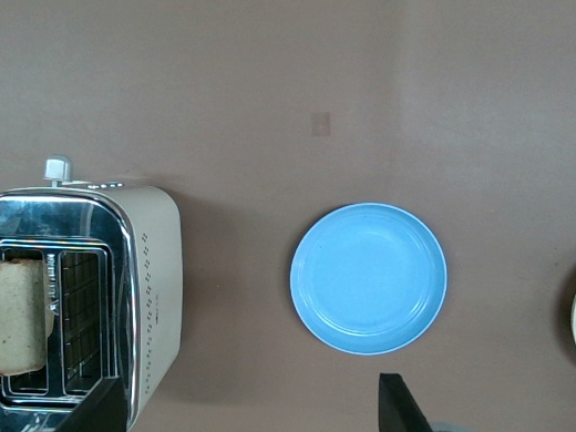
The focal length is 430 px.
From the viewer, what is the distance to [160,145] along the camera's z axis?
551mm

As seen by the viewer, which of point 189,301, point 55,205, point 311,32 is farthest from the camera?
point 189,301

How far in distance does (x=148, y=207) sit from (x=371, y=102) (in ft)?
0.986

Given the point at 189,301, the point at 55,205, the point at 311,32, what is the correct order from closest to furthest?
the point at 55,205 → the point at 311,32 → the point at 189,301

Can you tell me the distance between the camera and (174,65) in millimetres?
540

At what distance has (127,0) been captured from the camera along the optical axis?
53.2 cm

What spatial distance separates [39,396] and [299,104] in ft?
1.398

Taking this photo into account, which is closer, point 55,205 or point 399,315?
point 55,205

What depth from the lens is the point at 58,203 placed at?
14.70 inches

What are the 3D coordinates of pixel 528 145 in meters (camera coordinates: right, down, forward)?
(0.306, -0.089, 0.549)

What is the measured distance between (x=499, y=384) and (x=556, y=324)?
0.369ft

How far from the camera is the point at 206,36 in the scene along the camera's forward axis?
1.759 feet

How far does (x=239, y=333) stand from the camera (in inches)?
22.75

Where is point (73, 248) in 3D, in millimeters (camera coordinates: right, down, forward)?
(-191, 29, 378)

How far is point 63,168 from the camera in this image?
42.6cm

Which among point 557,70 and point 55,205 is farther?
point 557,70

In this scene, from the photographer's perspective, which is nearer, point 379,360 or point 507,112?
point 507,112

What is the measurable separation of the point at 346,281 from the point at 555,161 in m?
0.309

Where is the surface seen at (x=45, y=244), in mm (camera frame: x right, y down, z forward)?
(-216, 25, 377)

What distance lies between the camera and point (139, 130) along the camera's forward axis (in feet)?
1.801

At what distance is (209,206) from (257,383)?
0.252 meters

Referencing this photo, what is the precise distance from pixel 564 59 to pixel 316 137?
32.2cm

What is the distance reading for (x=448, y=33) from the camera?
535mm
